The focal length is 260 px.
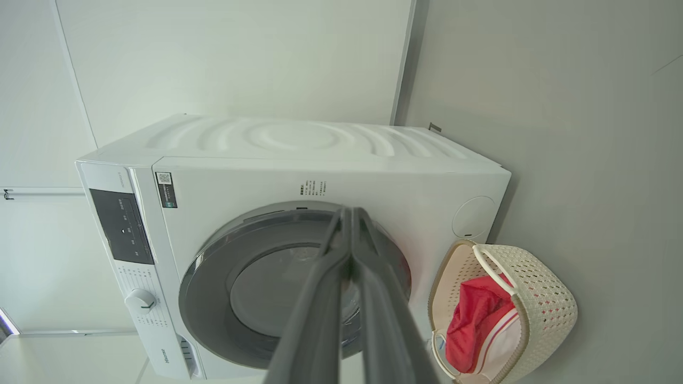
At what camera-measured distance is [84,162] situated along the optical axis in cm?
43.1

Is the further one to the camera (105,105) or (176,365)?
(105,105)

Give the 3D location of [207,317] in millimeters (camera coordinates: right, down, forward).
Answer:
(-273, 217, 528)

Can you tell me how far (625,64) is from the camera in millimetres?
337

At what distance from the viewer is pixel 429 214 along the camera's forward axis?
1.710 feet

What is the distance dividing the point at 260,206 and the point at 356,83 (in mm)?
700

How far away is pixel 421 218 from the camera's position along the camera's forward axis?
52.2 cm

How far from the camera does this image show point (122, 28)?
0.799 m

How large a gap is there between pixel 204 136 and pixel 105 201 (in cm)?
23.1

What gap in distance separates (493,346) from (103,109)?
1360mm

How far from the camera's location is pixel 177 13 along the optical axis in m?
0.801

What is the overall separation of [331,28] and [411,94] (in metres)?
0.374

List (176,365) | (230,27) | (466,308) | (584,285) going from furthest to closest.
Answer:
(230,27) → (176,365) → (466,308) → (584,285)

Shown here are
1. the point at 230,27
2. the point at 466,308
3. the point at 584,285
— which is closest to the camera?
the point at 584,285

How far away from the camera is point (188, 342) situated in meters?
0.633

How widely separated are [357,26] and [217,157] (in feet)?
2.371

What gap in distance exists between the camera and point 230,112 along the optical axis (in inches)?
38.10

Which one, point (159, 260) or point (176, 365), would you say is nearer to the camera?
point (159, 260)

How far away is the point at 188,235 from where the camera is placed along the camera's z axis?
0.502m

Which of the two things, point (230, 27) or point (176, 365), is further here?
point (230, 27)

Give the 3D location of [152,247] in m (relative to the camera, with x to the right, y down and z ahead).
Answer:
(-0.371, 0.071, 0.505)

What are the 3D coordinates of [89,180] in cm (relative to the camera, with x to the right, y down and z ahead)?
(-44.8, -5.6, 44.8)

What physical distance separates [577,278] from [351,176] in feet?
1.402
